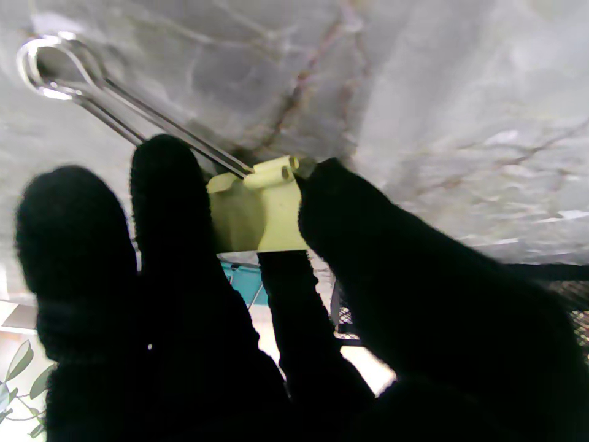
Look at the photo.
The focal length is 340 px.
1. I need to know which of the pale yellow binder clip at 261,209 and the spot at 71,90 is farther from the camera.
The pale yellow binder clip at 261,209.
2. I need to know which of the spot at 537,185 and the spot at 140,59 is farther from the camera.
The spot at 537,185.
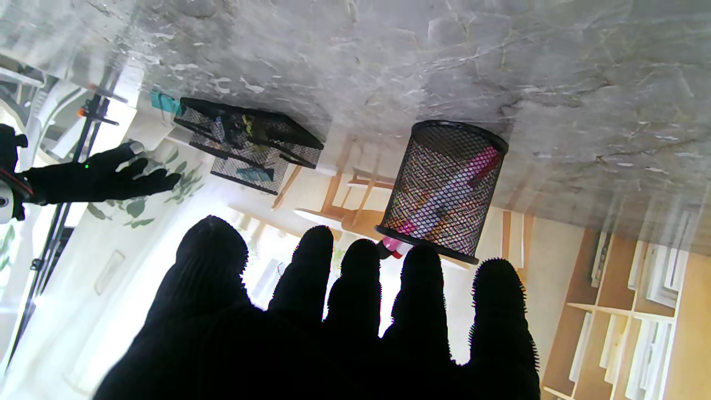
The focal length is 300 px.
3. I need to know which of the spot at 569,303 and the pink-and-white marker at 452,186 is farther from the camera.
The spot at 569,303.
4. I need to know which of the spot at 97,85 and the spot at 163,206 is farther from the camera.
The spot at 163,206.
